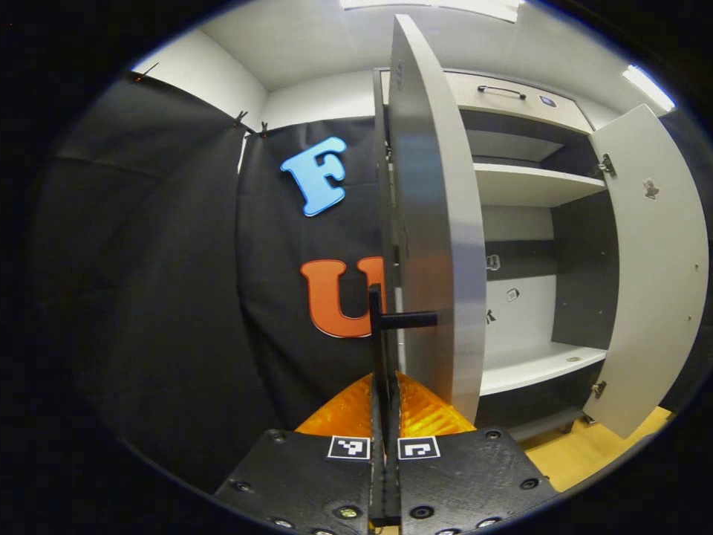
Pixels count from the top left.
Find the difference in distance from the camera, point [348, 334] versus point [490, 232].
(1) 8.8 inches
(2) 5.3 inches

1

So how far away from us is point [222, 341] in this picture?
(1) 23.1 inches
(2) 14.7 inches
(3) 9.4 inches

1

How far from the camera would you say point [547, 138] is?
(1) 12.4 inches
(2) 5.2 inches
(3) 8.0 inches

1

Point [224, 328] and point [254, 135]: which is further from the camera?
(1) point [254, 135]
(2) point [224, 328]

1

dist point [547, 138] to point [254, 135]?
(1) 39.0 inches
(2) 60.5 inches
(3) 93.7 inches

1

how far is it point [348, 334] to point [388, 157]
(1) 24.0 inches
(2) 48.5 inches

1

